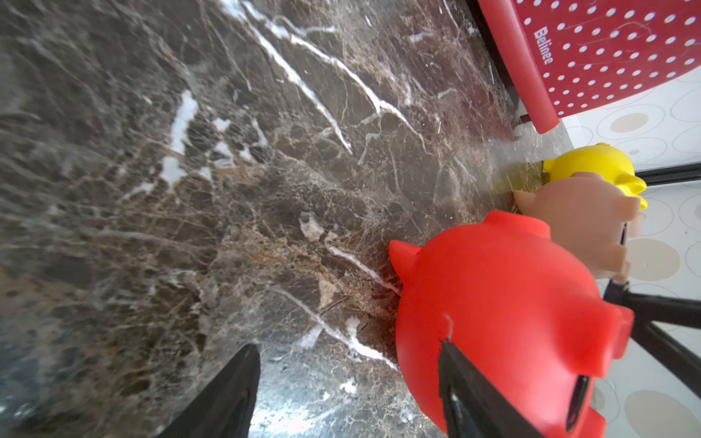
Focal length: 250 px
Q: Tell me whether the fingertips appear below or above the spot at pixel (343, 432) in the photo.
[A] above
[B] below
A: [A]
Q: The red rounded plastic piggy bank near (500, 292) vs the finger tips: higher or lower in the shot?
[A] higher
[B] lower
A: [A]
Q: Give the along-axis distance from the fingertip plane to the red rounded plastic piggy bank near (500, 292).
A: 0.8 inches
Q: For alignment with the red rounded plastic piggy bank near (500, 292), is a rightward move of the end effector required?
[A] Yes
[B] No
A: [A]
